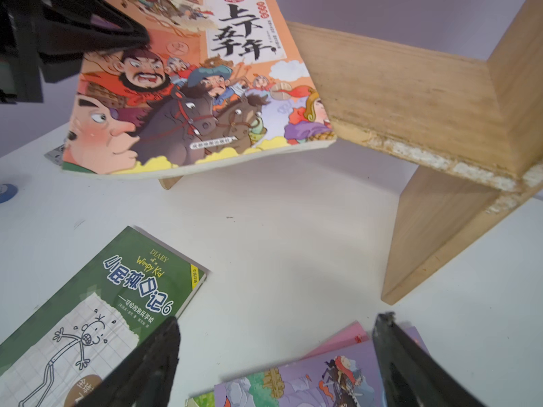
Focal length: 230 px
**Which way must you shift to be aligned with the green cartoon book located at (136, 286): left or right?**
left

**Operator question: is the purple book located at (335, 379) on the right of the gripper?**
yes

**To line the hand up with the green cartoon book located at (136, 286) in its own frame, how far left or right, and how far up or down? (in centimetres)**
left by 17.6 centimetres / down by 13.4 centimetres

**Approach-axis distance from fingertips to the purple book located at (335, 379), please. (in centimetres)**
about 7.2 centimetres

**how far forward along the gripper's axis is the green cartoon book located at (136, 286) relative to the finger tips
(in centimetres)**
about 14.9 centimetres

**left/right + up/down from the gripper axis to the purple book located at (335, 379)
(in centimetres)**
right by 6.3 centimetres / down by 17.5 centimetres

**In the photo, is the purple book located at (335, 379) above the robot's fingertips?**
no

